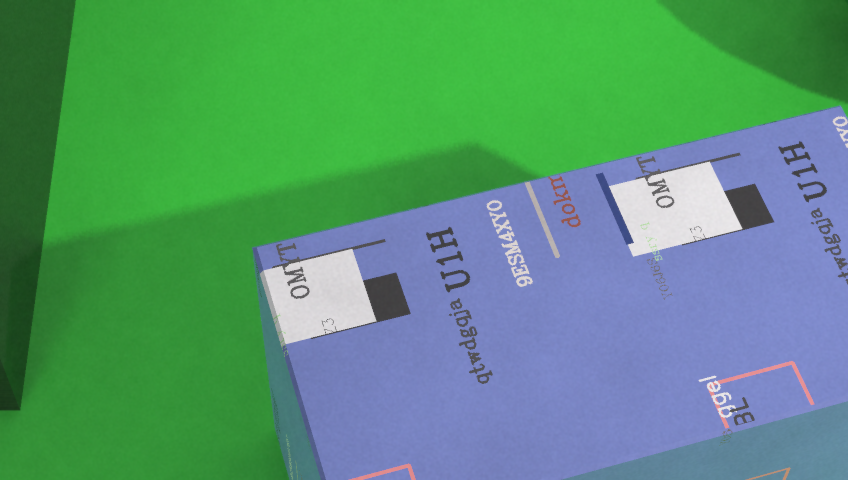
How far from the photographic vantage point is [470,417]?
1.010ft

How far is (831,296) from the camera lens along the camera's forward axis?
0.323m

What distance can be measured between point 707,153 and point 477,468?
84 millimetres

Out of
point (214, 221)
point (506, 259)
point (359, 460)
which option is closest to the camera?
point (359, 460)

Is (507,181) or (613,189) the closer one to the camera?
(613,189)

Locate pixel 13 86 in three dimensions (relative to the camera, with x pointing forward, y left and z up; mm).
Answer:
(386, 92, 35)

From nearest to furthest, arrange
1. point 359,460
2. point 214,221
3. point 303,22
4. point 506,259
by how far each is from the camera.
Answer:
point 359,460, point 506,259, point 214,221, point 303,22

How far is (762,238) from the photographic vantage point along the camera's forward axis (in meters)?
0.330

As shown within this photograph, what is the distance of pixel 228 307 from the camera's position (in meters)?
0.409

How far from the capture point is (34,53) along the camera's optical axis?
1.342 ft

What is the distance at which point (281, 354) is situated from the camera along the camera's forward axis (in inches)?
12.62

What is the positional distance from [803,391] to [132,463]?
6.11 inches

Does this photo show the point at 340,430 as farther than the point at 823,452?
No

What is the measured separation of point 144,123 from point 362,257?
5.19 inches

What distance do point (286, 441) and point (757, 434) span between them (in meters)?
0.104

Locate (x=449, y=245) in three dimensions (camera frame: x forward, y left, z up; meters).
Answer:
(0.328, -0.005, -0.001)

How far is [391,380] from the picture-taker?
1.023 ft

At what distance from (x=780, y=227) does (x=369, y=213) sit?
12.4 cm

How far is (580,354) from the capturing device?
1.035 ft

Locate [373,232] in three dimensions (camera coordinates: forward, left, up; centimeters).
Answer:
(33.0, 1.0, 0.1)

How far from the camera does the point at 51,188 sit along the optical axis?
0.428 m
